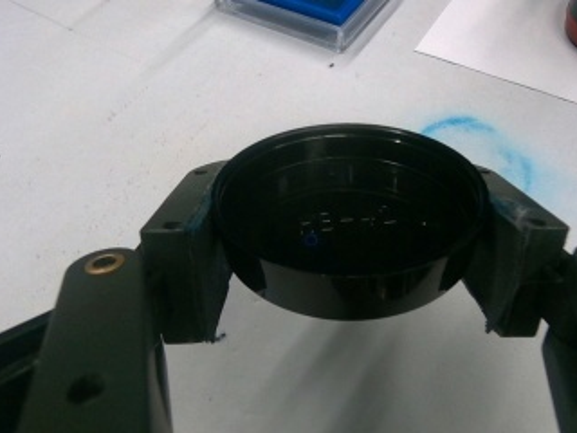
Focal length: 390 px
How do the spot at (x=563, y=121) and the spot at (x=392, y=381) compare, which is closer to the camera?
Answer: The spot at (x=392, y=381)
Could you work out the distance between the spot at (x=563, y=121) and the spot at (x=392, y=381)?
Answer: 12 centimetres
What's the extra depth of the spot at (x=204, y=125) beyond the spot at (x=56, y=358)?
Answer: 13 centimetres
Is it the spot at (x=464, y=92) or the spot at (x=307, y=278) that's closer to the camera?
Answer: The spot at (x=307, y=278)
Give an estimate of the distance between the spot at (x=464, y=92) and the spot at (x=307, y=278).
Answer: 14 centimetres
